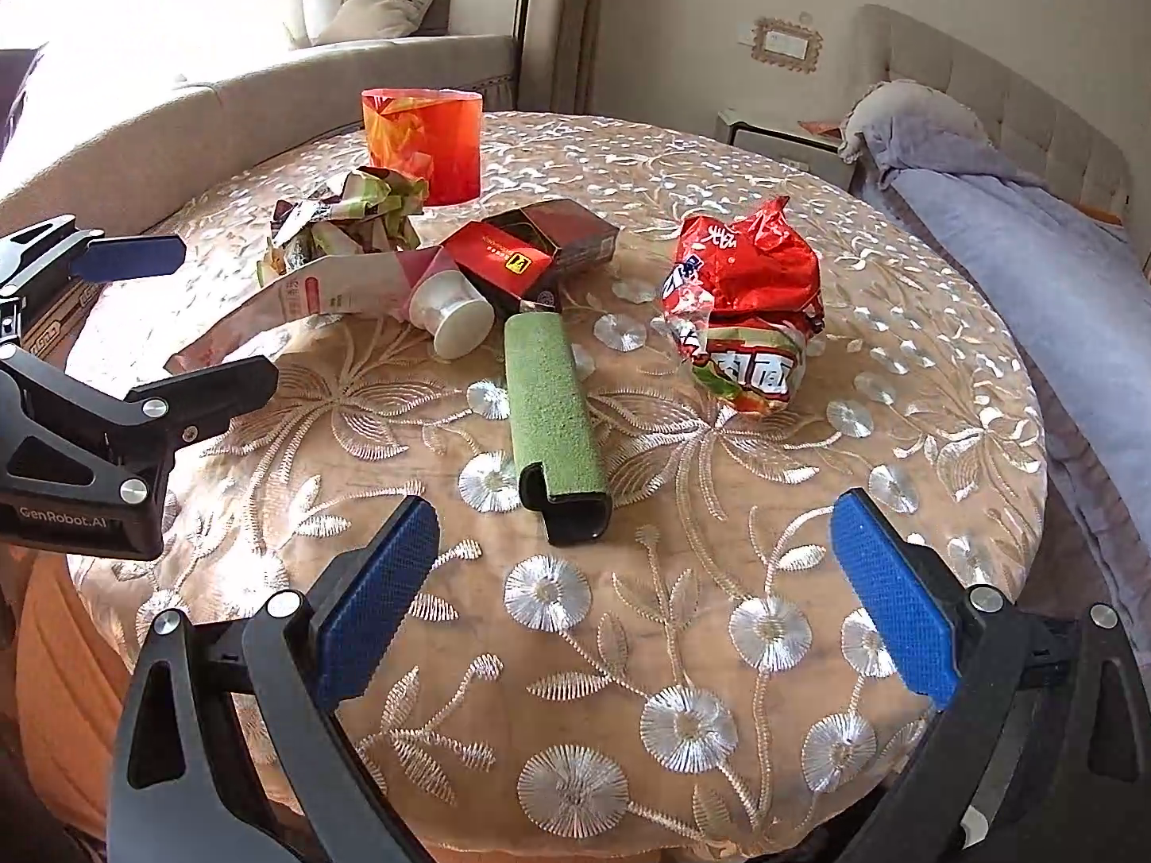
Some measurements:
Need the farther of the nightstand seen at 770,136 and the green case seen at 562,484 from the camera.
Looks like the nightstand.
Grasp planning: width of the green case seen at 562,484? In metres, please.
Close to 0.024 m.
